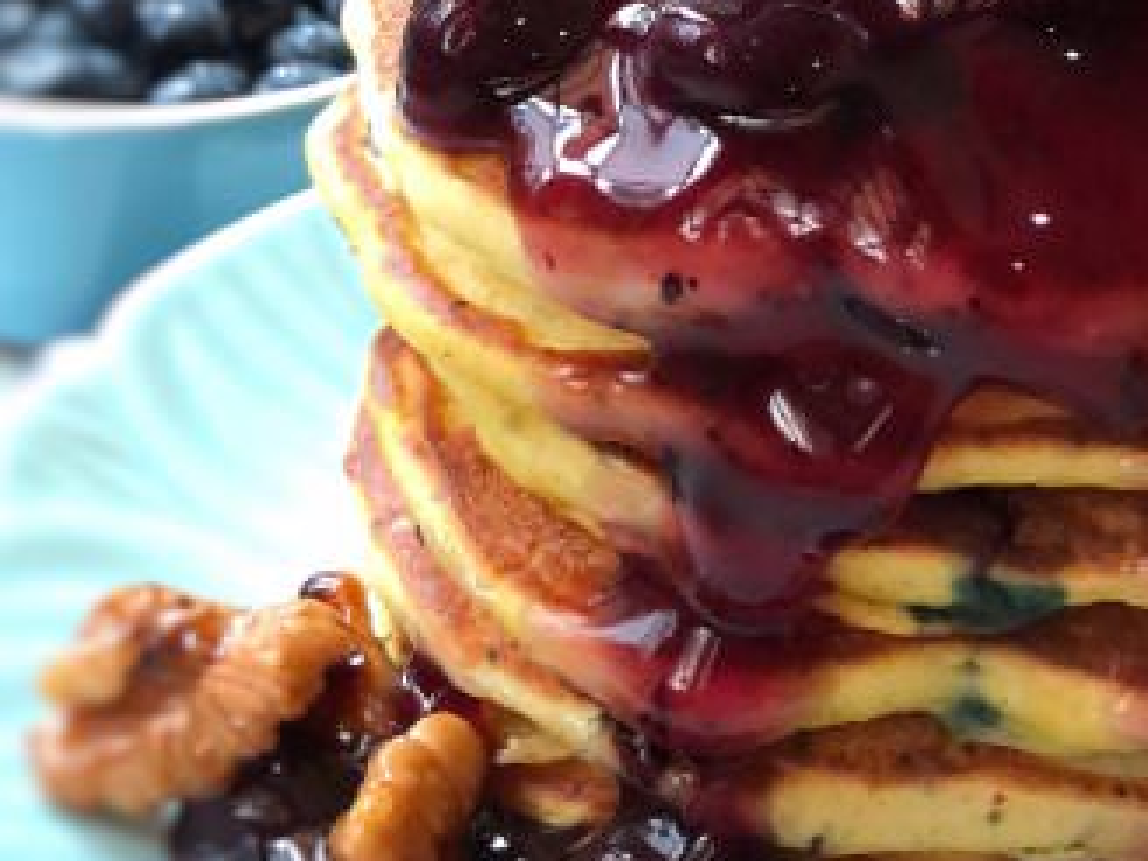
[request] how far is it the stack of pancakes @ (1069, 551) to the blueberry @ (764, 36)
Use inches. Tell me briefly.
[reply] 1.7 inches
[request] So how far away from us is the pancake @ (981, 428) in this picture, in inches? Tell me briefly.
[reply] Looks like 11.2 inches.
